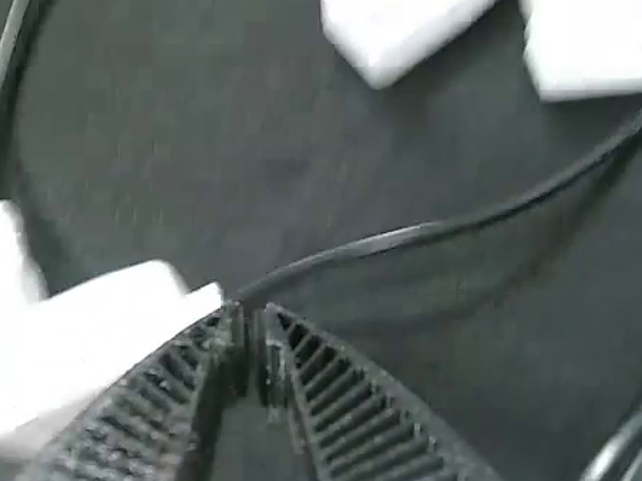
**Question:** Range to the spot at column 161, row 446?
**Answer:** 9cm.

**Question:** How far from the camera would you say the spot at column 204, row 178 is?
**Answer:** 17cm.

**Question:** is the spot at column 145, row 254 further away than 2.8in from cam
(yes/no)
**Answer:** Yes.

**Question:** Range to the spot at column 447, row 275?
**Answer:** 16cm.

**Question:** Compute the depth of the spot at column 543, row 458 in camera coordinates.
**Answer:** 14cm.

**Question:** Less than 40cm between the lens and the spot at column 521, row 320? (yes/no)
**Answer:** Yes.

